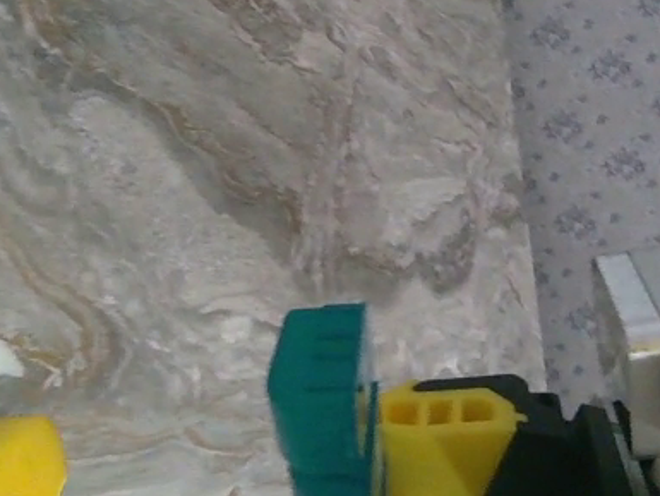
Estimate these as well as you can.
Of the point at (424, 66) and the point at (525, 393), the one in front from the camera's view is the point at (525, 393).
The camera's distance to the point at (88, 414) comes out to 321 mm.
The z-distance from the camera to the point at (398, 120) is 551 mm.
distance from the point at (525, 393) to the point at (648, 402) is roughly 67 mm
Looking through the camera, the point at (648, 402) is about 154 mm away.
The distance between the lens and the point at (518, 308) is 702 mm.
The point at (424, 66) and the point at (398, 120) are 78 mm apart.
